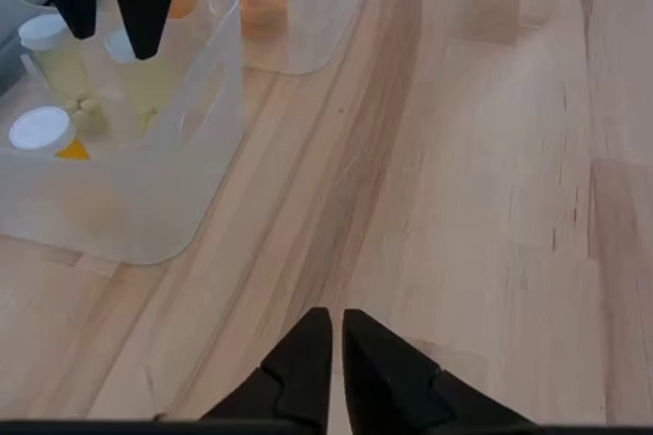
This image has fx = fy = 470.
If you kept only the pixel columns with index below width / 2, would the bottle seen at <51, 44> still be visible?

Yes

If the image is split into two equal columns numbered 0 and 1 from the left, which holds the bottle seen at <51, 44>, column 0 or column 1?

Column 0

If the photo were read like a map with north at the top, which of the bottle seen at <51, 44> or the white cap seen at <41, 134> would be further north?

The bottle

